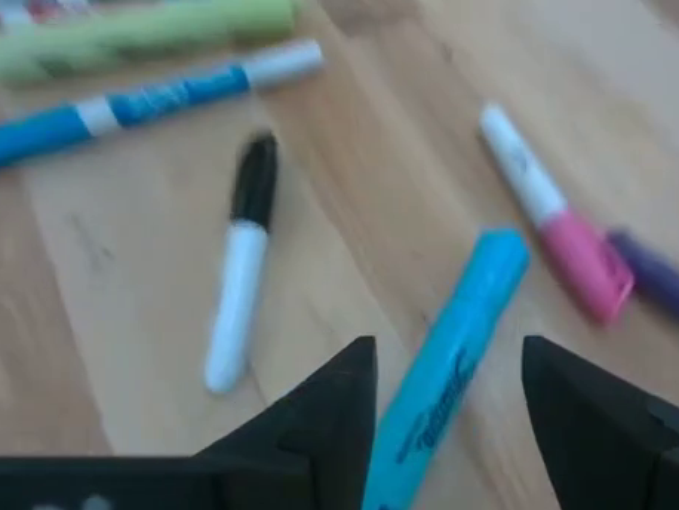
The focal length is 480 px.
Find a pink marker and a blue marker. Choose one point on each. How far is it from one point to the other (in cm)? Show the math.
Pink marker: pixel (590, 267), depth ≈ 15.0 cm
Blue marker: pixel (412, 424), depth ≈ 12.4 cm
Gap across the image ≈ 6.9 cm
Depth gap = 15.0 - 12.4 = 2.6 cm
Distance = sqrt(gap across the image^2 + depth gap^2) = sqrt(6.9^2 + 2.6^2) = 7.4 cm
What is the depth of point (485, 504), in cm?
13.2
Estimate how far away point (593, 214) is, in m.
0.171
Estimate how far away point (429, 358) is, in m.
0.133
